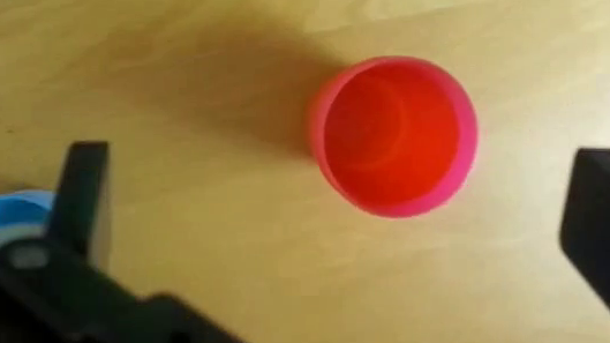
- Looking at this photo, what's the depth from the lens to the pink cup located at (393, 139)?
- 49.9 cm.
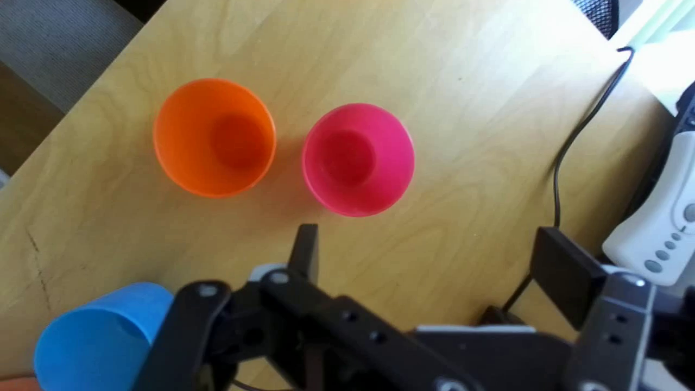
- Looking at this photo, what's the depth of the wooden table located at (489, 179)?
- 36.6 cm.
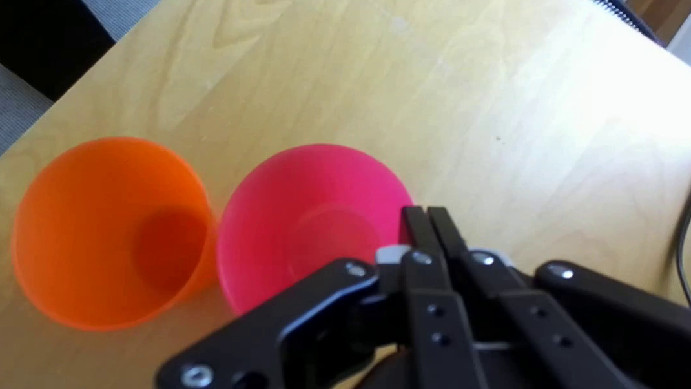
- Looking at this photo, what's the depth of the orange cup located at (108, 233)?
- 23.4 cm.
